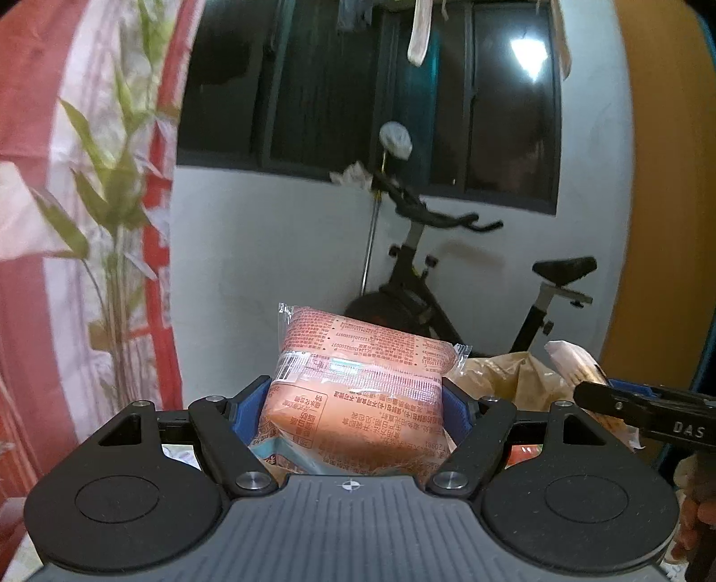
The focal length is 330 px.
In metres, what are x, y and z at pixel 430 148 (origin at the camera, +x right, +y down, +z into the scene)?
(0.438, -0.846, 1.665)

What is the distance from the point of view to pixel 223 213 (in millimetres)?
1051

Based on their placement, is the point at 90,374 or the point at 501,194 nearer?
the point at 90,374

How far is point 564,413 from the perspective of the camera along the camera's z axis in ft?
0.255

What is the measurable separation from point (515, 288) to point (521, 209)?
0.340 metres

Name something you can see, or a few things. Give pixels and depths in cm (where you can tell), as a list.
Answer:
- red-and-white curtain (67, 179)
- exercise bike (419, 288): 131.3 cm
- cracker pack (573, 363)
- dark window (358, 90)
- plastic-wrapped box (358, 399): 12.0 cm

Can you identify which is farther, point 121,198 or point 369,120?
point 369,120

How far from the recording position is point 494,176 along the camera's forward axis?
1.386 m

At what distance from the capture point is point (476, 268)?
1405mm

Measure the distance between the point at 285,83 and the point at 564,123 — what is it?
4.022 feet

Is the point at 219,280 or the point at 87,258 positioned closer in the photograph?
the point at 87,258

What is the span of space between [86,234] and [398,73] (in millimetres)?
1894

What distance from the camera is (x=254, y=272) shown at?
121.3cm

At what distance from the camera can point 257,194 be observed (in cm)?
115.0

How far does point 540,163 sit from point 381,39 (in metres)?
1.203

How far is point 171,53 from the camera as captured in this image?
47.9 cm

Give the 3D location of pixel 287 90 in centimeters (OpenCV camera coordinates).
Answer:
(-28.6, -96.1, 127.3)

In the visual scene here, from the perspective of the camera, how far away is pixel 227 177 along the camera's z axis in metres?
1.030
